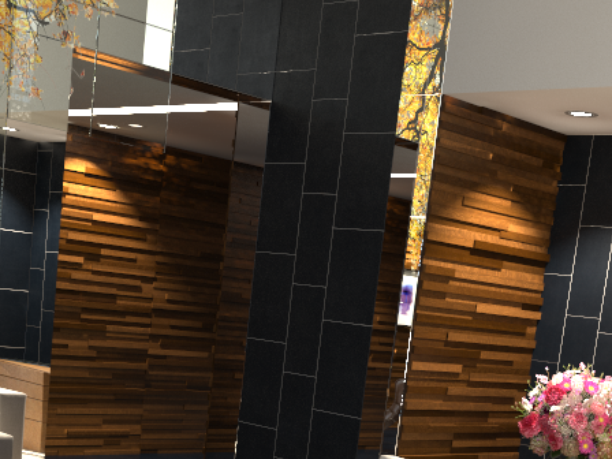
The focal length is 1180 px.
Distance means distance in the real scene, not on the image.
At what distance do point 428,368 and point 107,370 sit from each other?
175 inches

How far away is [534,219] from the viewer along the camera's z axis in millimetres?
7752

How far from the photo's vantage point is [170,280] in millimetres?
11177

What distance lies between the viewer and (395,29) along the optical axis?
732 cm

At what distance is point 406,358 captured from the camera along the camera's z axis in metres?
6.95

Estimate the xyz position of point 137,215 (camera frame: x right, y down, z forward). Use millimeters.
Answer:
(-1502, -109, 10865)

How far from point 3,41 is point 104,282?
531 cm

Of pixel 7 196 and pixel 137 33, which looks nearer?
pixel 137 33

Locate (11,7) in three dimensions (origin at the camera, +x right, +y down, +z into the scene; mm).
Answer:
(-1281, -927, 5537)

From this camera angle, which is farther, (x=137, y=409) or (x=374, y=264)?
(x=137, y=409)

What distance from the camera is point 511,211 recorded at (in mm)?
7561

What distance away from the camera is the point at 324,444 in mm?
7303

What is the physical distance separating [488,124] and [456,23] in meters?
0.63

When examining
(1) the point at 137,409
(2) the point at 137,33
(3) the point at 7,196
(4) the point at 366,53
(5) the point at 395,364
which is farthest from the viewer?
(1) the point at 137,409

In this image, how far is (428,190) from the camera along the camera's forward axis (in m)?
7.00

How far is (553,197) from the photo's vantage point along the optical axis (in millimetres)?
7900

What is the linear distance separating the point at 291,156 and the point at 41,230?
1.79m

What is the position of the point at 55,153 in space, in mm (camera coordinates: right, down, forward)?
(-1378, -394, 6791)

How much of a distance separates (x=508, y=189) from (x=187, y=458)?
15.8 ft

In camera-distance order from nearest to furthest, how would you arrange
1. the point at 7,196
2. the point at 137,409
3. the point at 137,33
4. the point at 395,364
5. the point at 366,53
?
1. the point at 137,33
2. the point at 7,196
3. the point at 395,364
4. the point at 366,53
5. the point at 137,409

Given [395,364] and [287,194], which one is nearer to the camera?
[395,364]

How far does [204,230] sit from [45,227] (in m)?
4.74

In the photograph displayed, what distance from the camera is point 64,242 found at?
33.9 ft
